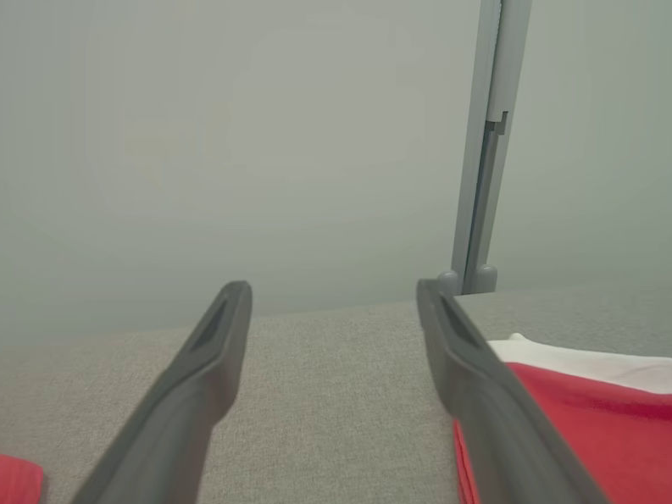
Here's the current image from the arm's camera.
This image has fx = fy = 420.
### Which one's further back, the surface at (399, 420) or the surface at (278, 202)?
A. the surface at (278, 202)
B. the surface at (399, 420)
A. the surface at (278, 202)

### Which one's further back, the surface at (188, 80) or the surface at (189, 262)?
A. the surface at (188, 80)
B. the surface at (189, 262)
B. the surface at (189, 262)

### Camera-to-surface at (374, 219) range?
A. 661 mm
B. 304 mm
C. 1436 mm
A. 661 mm

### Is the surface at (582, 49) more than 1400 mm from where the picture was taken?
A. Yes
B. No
B. No

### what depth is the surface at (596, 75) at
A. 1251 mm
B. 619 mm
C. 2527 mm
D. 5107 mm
B. 619 mm

